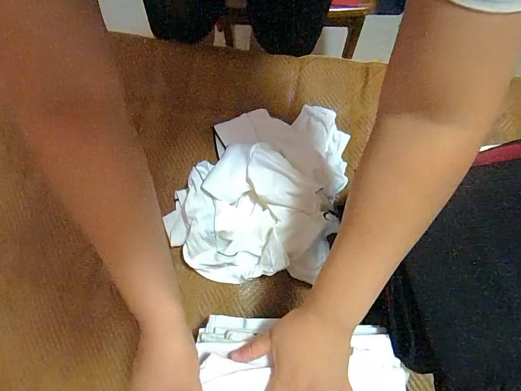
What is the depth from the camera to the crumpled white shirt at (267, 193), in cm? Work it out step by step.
Edges: (162, 220), (339, 221)
True size across the line of sight ≈ 30.1 cm
Size in the image = √((339 − 162)² + (221 − 220)²) = 177 px
Focal length ≈ 320 px
Distance = focal length × true size / size in the image = 320 × 30.1 / 177 = 54.4 cm
